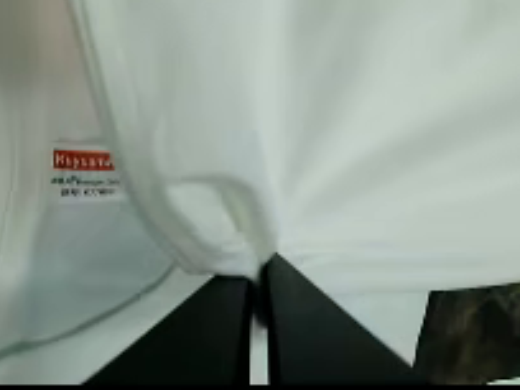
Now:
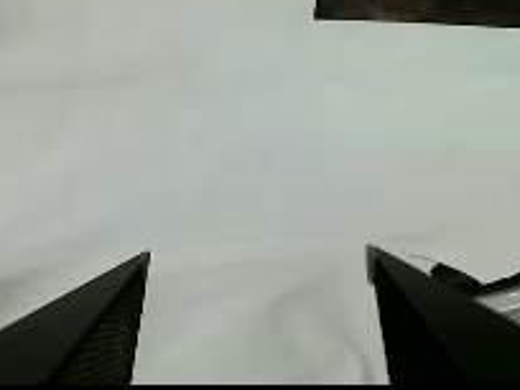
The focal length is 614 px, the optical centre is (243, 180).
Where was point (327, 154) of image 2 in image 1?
out of view
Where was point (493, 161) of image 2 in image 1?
out of view
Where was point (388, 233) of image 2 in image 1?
out of view
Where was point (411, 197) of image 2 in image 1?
out of view
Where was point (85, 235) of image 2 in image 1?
out of view
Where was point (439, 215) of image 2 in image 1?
out of view
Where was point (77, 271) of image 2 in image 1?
out of view
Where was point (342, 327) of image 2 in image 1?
out of view
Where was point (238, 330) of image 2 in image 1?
out of view
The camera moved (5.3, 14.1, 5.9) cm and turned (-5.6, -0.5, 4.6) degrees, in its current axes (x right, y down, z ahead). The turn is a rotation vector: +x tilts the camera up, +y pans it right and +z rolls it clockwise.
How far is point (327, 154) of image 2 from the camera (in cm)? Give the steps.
In image 1: out of view, so can't triangulate
Depth ≈ 27.3 cm
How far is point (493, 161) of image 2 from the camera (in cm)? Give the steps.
In image 1: out of view, so can't triangulate
Depth ≈ 31.6 cm
